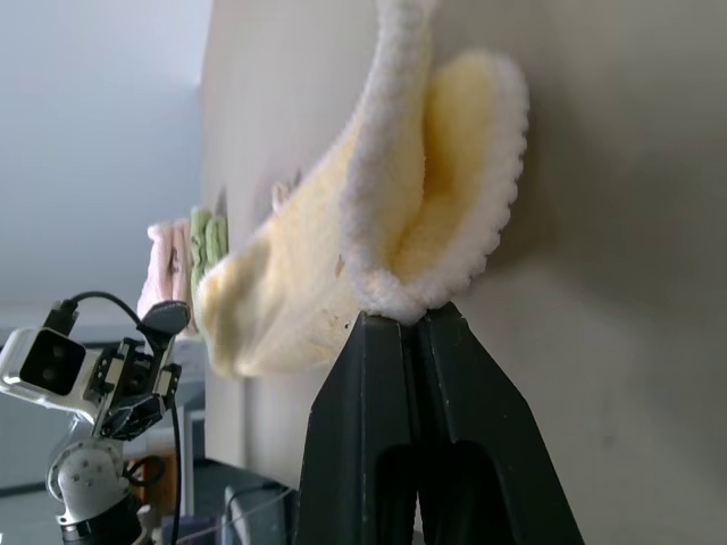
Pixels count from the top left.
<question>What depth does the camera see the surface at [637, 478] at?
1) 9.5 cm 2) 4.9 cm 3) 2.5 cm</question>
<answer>1)</answer>
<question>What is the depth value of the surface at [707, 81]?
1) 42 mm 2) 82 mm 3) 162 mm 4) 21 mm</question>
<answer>2)</answer>
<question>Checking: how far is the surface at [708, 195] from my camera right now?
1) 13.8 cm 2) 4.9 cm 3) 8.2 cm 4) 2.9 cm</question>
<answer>3)</answer>
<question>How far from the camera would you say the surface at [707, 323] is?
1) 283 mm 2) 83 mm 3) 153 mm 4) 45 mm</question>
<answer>2)</answer>
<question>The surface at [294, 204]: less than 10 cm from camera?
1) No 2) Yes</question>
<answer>1)</answer>
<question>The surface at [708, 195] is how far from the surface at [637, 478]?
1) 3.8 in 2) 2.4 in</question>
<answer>2)</answer>
